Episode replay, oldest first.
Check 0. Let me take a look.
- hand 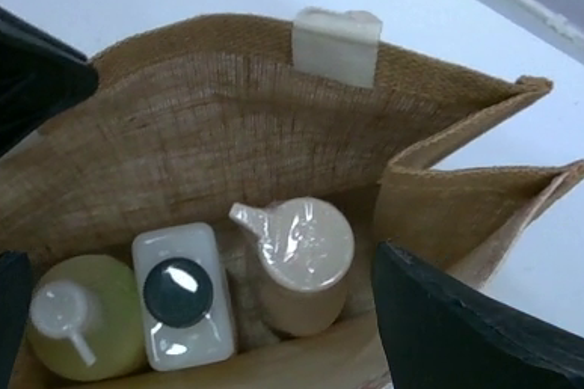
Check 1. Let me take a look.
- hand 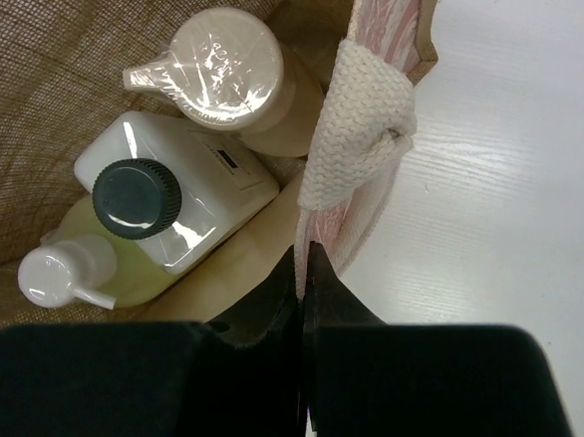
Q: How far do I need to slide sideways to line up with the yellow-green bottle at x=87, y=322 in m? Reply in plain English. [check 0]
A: For the yellow-green bottle at x=87, y=322: 0.064 m to the left.
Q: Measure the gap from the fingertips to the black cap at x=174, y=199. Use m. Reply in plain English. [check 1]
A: Around 0.063 m, I'd say.
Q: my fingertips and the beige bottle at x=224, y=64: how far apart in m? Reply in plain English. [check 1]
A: About 0.077 m straight-line.
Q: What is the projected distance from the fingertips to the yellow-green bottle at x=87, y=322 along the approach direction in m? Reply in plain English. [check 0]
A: Roughly 0.061 m ahead of the tips.
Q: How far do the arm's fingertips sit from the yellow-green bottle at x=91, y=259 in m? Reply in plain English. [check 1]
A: 0.116 m away.
